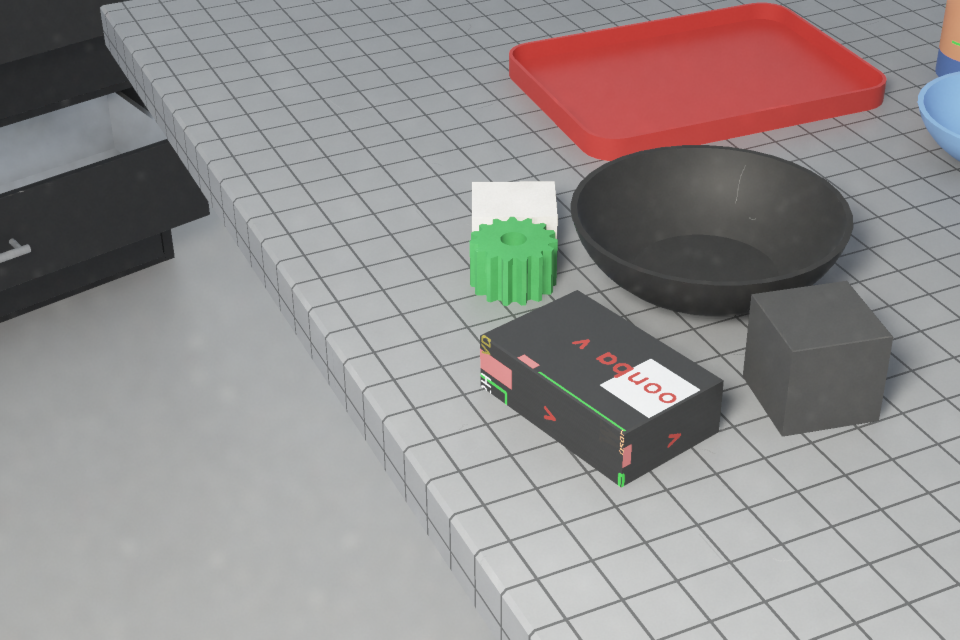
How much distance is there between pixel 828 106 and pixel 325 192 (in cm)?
28.3

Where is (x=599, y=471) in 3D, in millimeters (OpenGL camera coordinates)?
(47, -59, -606)

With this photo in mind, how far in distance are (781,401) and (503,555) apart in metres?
0.134

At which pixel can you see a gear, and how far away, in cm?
[513,261], 69.7 cm

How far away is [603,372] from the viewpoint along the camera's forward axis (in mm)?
616

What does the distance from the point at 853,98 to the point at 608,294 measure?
0.774 feet

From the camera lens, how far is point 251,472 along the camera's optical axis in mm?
1983

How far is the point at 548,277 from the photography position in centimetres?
70.9

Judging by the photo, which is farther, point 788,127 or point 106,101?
point 106,101

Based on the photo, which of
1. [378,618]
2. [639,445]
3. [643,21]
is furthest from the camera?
[378,618]

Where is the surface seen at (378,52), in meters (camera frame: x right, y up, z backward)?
(-0.061, 0.162, -0.939)

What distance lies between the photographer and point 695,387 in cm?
60.7

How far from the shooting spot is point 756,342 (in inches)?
25.10

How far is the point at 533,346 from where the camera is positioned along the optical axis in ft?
2.071

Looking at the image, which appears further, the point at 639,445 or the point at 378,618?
the point at 378,618

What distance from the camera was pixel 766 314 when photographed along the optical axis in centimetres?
62.3

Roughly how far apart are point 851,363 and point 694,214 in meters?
0.163

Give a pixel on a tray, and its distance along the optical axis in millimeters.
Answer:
(693,79), 897 millimeters

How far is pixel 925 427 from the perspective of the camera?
0.630 m
